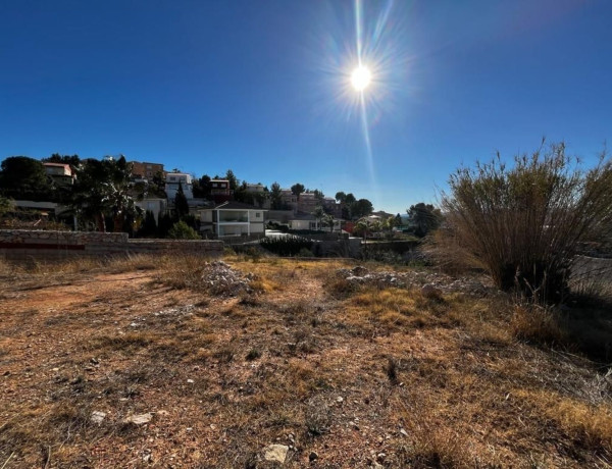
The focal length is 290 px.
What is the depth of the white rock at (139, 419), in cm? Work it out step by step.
Edges: (123, 420), (152, 418)
True span ≈ 18.0 cm
Apparent span = √((152 - 123)² + (420 - 418)²) = 29 px
Depth = focal length × true span / apparent span = 290 × 18.0 / 29 = 180.0 cm
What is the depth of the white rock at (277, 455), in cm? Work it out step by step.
Edges: (263, 453), (287, 453)
True span ≈ 12.8 cm
Apparent span = 287 - 263 = 24 px
Depth = focal length × true span / apparent span = 290 × 12.8 / 24 = 154.7 cm
